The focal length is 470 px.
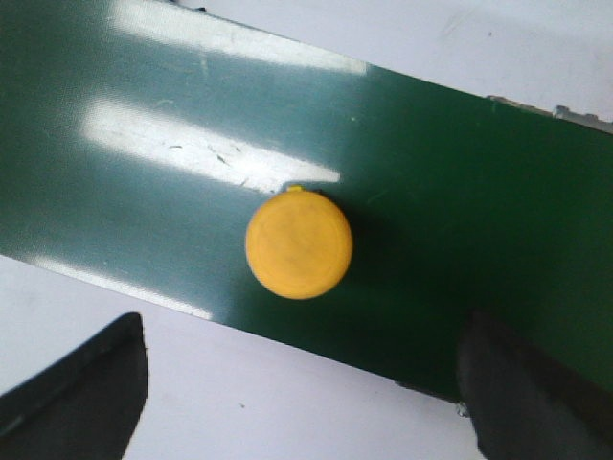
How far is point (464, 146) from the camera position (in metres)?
0.23

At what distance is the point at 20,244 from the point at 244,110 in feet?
0.44

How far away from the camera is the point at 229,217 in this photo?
0.24 meters

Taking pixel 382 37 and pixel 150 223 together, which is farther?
pixel 382 37

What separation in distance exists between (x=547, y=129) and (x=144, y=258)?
0.21 metres

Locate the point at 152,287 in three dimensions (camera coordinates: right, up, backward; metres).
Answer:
(-0.076, -0.035, -0.240)

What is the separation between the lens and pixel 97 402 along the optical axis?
90mm

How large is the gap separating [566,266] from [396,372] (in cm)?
9.8

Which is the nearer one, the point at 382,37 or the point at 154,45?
the point at 154,45

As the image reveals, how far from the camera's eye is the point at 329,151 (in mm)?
234

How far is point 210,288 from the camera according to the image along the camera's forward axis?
0.24 metres

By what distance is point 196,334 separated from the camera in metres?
0.31

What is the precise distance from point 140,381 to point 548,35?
0.994 ft

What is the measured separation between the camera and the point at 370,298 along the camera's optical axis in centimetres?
23.7

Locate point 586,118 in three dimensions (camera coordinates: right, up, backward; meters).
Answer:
(0.136, 0.048, -0.229)

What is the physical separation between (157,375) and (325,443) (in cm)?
11.9

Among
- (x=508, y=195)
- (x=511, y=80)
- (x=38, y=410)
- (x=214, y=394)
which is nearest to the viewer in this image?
(x=38, y=410)

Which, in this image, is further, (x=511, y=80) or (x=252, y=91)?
(x=511, y=80)

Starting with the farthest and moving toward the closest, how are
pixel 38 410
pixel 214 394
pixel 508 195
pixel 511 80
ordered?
1. pixel 214 394
2. pixel 511 80
3. pixel 508 195
4. pixel 38 410

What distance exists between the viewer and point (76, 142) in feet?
0.78

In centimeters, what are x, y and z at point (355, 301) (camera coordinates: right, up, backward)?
(2.6, -4.1, -23.7)

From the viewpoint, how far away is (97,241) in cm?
24.0

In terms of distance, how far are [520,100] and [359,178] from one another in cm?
13.3
